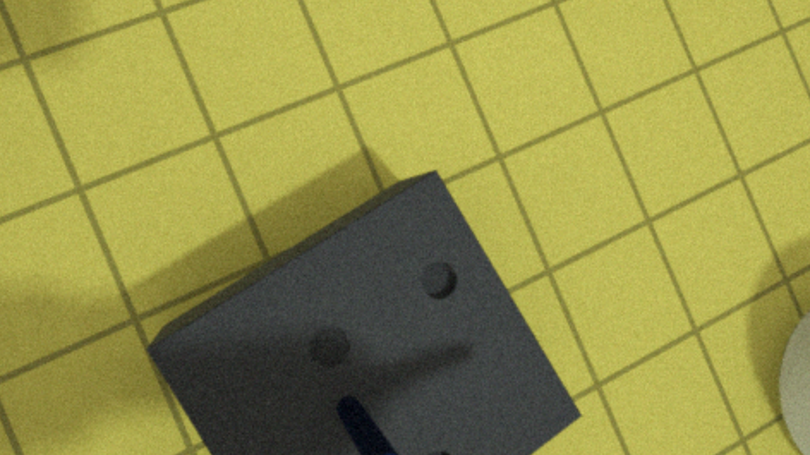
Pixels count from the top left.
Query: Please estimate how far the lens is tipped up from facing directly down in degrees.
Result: 13°
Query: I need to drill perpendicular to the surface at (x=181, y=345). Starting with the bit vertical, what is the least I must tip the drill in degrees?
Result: 0°
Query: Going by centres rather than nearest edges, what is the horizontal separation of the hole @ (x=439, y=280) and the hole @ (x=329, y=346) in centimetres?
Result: 4 centimetres
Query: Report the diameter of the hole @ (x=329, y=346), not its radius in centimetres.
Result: 1 centimetre
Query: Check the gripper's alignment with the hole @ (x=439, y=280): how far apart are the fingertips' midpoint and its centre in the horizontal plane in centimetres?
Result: 4 centimetres
